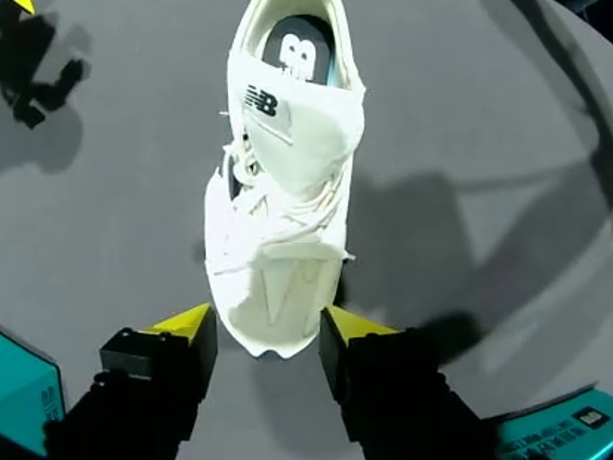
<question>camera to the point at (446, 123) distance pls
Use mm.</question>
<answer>273 mm</answer>
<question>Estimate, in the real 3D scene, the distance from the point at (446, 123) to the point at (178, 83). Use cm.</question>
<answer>26.2 cm</answer>
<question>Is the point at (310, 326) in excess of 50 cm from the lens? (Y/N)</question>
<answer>N</answer>
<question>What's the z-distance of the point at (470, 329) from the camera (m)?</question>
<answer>0.276 m</answer>
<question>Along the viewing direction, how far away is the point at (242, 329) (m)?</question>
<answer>0.208 m</answer>
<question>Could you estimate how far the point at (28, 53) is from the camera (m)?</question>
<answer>0.234 m</answer>
